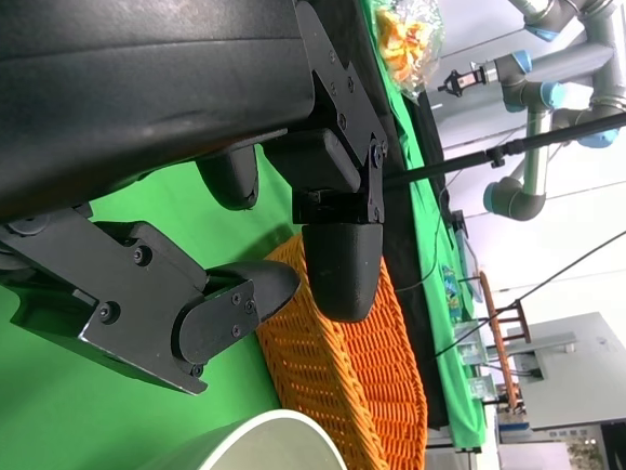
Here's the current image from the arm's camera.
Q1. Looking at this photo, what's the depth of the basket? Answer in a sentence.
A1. The range from the camera to the basket is 30.7 centimeters.

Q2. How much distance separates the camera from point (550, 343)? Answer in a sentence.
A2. Looking through the camera, point (550, 343) is about 142.3 centimeters away.

